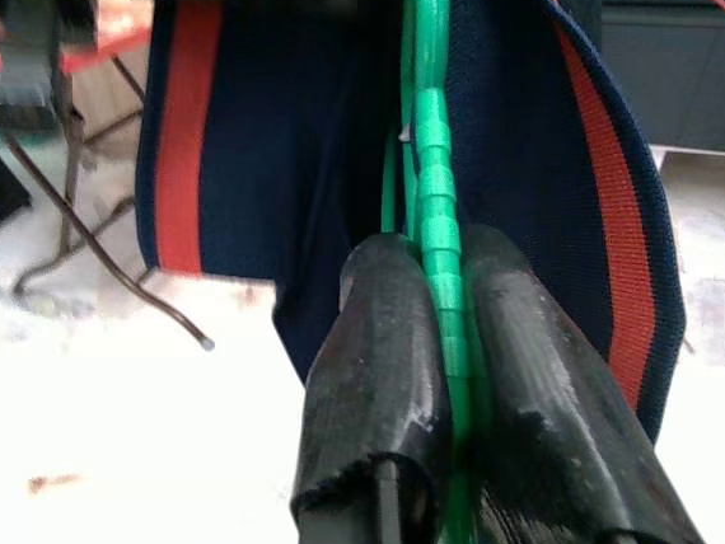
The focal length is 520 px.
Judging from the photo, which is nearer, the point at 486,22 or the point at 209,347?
the point at 486,22

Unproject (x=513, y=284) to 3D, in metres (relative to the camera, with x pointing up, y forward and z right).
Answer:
(-0.002, 0.068, 0.020)

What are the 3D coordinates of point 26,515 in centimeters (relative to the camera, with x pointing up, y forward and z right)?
(-40.9, 85.3, -56.5)

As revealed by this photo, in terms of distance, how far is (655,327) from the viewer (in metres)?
0.094

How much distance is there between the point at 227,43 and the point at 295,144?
0.030 metres

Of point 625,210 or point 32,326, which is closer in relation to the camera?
point 625,210

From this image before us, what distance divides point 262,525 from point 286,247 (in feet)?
2.697

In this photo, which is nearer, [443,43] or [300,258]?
[443,43]

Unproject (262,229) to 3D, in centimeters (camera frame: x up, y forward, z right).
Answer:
(1.2, 14.5, -2.8)

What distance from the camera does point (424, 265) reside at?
78mm

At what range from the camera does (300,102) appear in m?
0.136

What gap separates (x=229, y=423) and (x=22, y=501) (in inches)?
14.23

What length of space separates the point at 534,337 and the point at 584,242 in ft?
0.179

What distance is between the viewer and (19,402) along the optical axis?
101.3cm

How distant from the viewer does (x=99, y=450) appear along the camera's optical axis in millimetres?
934

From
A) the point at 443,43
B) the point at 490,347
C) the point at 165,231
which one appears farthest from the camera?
the point at 165,231

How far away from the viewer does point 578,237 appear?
108 mm

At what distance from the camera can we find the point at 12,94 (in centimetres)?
10.7

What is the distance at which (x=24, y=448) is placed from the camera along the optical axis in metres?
0.939

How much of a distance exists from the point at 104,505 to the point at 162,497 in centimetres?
9.6

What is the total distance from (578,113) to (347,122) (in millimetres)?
55

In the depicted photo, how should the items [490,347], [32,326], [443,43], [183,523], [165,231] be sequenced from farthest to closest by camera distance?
[32,326] > [183,523] > [165,231] > [443,43] > [490,347]

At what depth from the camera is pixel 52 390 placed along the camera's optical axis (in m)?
1.032
